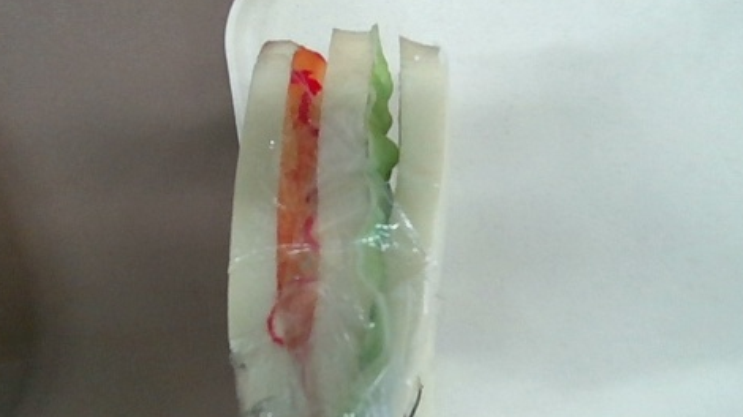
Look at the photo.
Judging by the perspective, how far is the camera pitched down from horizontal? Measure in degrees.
71 degrees

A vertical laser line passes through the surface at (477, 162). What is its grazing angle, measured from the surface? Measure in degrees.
90 degrees

